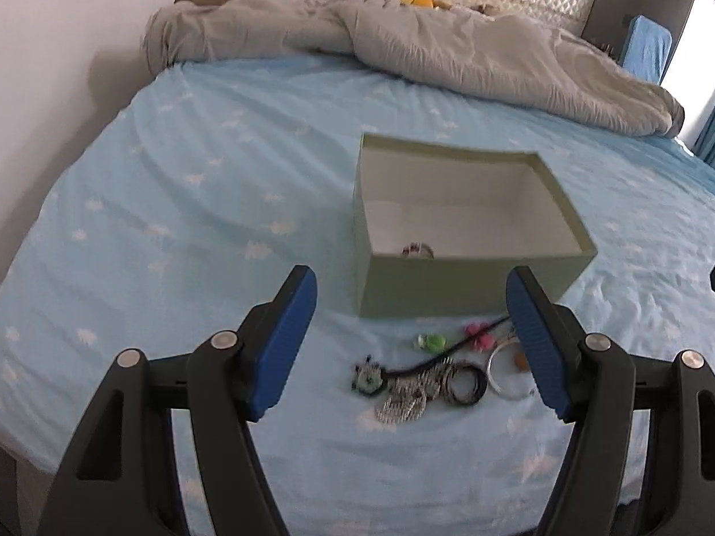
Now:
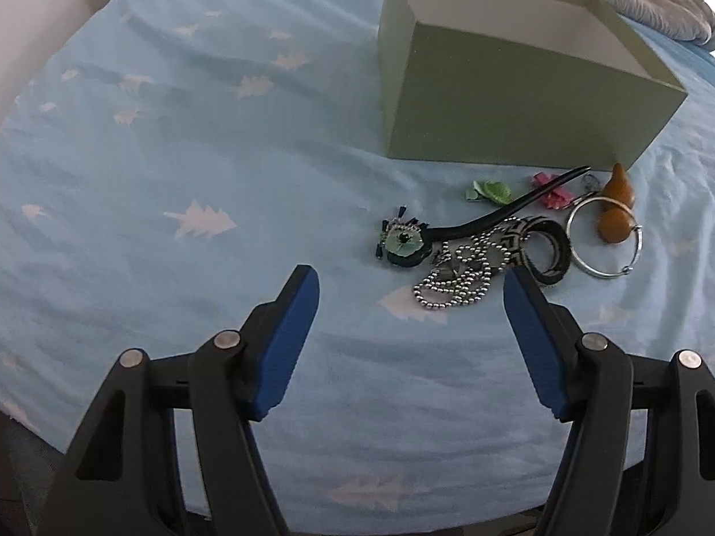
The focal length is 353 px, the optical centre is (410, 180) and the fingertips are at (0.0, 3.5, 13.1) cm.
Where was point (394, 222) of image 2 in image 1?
[363, 366]
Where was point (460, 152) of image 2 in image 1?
[411, 314]
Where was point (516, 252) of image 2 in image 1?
[444, 387]
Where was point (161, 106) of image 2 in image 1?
[184, 262]
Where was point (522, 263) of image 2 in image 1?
[447, 395]
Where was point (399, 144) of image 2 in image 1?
[366, 306]
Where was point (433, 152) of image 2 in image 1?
[393, 312]
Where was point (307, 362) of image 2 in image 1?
[310, 452]
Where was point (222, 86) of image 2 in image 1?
[232, 248]
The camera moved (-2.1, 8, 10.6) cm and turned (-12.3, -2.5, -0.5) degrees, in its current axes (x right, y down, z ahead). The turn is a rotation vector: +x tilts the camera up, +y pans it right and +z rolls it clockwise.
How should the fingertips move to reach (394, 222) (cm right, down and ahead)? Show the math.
Match in image 1: (363, 366)
Lens distortion: too large to triangulate
Estimated depth ≈ 21.7 cm
Right of the camera = (x - centre x) × depth / focal length = (394 - 410) × 21.7 / 353 = -1.0 cm
Down from the camera = (y - centre y) × depth / focal length = (222 - 180) × 21.7 / 353 = 2.6 cm
Offset = (right, down, depth) - fingertips = (-1.0, 2.6, 21.7) - (0.0, 3.5, 13.1) = (-1.0, -0.9, 8.6) cm
Is that point where the fingertips would close? no
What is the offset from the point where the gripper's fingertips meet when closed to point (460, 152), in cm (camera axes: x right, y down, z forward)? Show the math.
Match in image 1: (411, 314)
Lens distortion: too large to triangulate
Estimated depth ≈ 25.2 cm
Right of the camera = (x - centre x) × depth / focal length = (460 - 410) × 25.2 / 353 = 3.6 cm
Down from the camera = (y - centre y) × depth / focal length = (152 - 180) × 25.2 / 353 = -2.0 cm
Offset = (right, down, depth) - fingertips = (3.6, -2.0, 25.2) - (0.0, 3.5, 13.1) = (3.6, -5.5, 12.1) cm
Is that point where the fingertips would close? no
